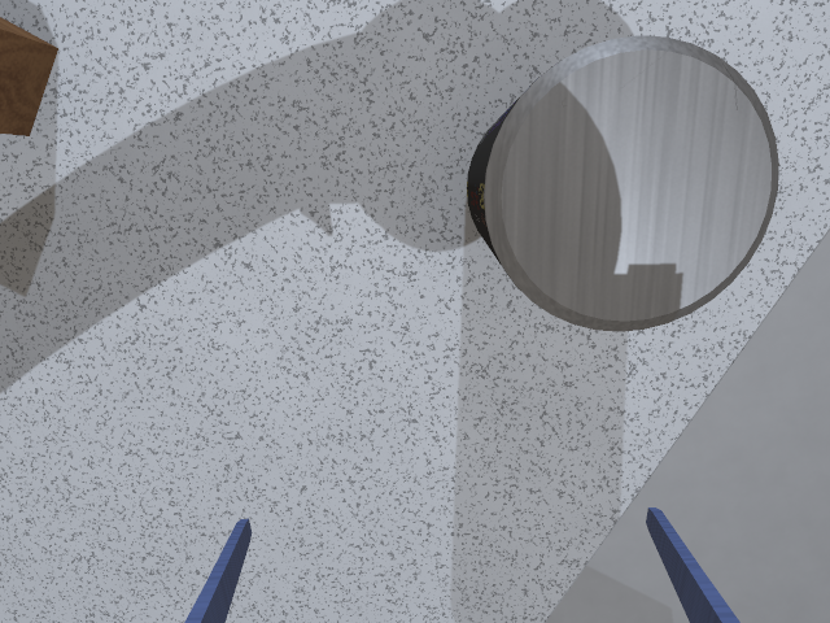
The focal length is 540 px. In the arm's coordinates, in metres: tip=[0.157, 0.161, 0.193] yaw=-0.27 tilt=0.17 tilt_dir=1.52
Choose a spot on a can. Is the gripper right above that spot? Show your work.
Can: pixel (627, 183)
Where the gripper would land: (444, 333)
Offset right in the picture ≈ 0.047 m
Offset up in the picture ≈ 0.069 m
Picture right, in the arm's axes = (cos(yaw), sin(yaw)) = (cos(-0.27), sin(-0.27)) = (0.964, -0.267)
Picture up, in the arm's axes = (-sin(yaw), cos(yaw)) = (0.267, 0.964)
Move = offset right × picture right + offset up × picture up = 0.047 × (0.964, -0.267) + 0.069 × (0.267, 0.964) = (0.064, 0.054) m
Target = tip + move = (0.157, 0.161) + (0.064, 0.054) = (0.221, 0.215) m
Distance to move = √(0.064² + 0.054²) = 0.084 m
Lined up (within 0.02 m)? 0.084 ≥ 0.02, so no
